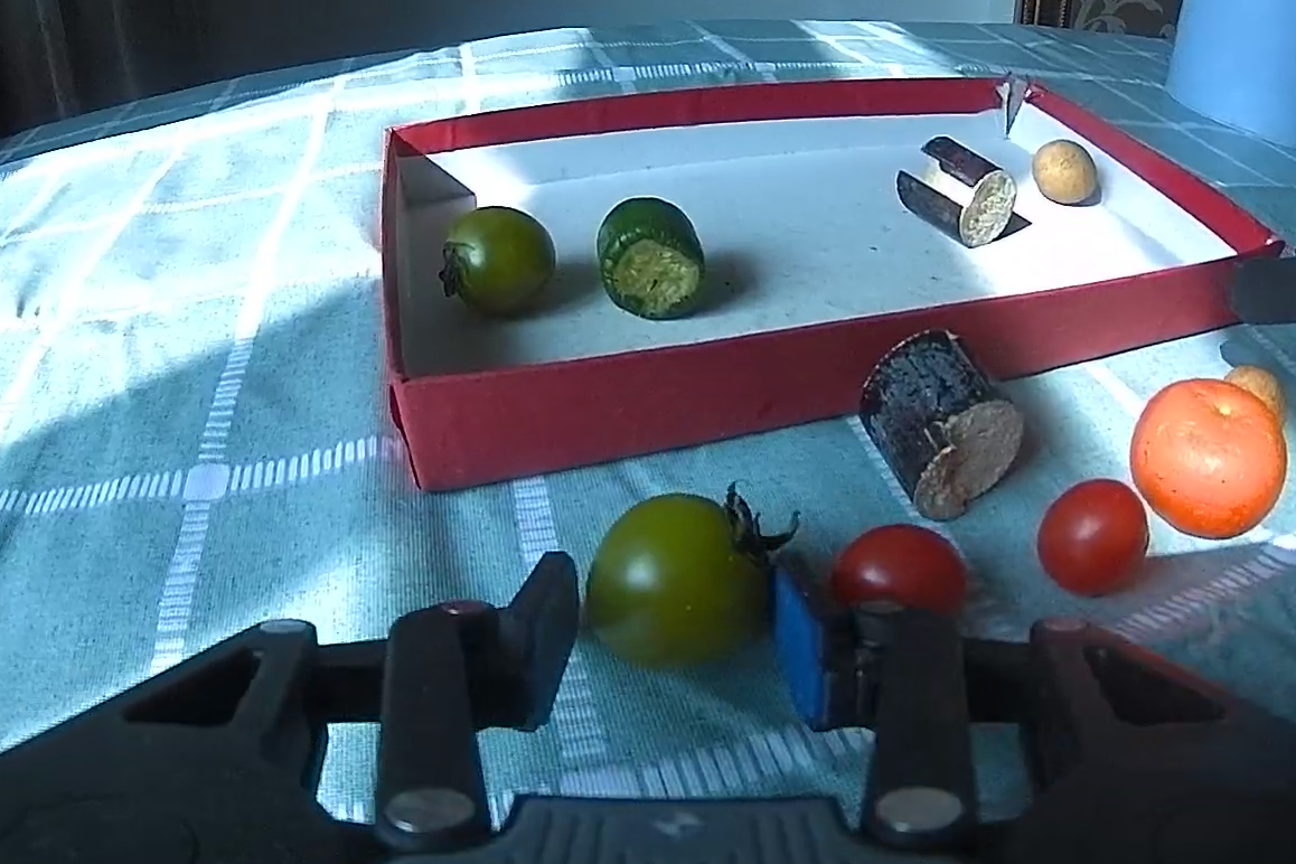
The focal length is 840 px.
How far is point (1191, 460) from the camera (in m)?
0.178
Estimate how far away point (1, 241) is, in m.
0.327
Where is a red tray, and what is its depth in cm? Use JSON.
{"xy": [783, 171], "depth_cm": 36.3}
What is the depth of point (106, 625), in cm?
15.6
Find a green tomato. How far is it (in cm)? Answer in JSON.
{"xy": [497, 252], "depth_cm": 25.1}
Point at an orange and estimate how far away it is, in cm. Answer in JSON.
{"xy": [1205, 453], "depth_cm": 17.6}
